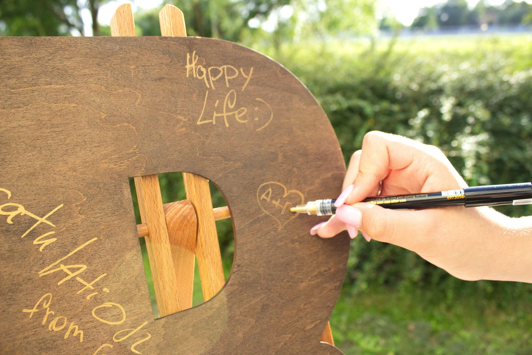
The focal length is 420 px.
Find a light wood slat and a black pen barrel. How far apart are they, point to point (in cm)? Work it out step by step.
Light wood slat: pixel (153, 208), depth ≈ 31.9 cm
Black pen barrel: pixel (418, 200), depth ≈ 33.1 cm
Gap across the image ≈ 20.6 cm
Depth gap = 33.1 - 31.9 = 1.2 cm
Total distance = √(gap across the image² + depth gap²) = √(20.6² + 1.2²) = 20.6 cm
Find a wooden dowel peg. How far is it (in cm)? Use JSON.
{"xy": [215, 211], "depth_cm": 35.7}
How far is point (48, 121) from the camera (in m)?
0.274
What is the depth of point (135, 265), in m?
0.293
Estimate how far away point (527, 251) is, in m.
0.352
